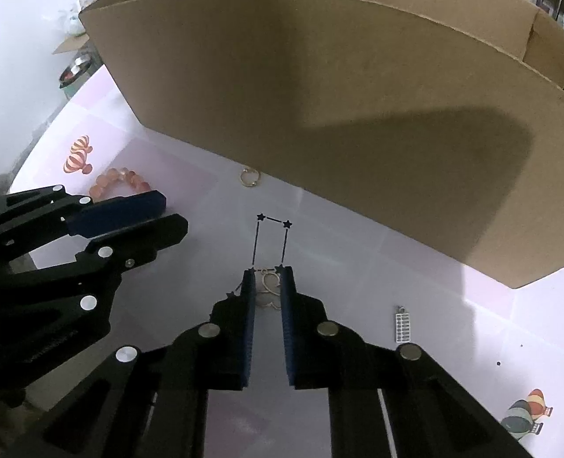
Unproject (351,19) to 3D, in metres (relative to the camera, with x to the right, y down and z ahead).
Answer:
(0.019, -0.054, 0.053)

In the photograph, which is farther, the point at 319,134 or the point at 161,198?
the point at 161,198

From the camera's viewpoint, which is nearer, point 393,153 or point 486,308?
point 393,153

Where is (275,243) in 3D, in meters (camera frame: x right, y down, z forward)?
(-0.003, 0.007, 0.136)

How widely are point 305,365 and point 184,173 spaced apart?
134 mm

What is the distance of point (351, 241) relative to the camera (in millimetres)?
133

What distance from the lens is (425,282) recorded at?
4.77 inches

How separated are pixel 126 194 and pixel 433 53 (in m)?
0.177

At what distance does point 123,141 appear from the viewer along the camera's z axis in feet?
0.585

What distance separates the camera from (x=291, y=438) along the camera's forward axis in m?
0.096

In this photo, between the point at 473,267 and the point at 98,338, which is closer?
the point at 98,338

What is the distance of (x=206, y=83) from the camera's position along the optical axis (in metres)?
0.106

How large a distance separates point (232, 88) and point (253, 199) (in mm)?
63

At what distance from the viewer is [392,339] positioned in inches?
4.39

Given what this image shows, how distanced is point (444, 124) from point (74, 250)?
0.683 ft

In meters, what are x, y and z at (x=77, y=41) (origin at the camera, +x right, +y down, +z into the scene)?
(-0.871, -0.798, 0.694)

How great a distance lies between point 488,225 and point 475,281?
0.144 feet

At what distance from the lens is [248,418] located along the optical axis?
3.97 inches

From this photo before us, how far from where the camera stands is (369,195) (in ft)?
0.398

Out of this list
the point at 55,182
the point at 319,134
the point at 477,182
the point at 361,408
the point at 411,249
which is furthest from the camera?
the point at 55,182

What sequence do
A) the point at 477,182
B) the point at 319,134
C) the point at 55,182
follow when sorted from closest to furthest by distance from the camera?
the point at 477,182 < the point at 319,134 < the point at 55,182

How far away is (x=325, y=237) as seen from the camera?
0.444ft

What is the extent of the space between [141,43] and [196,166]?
0.275ft
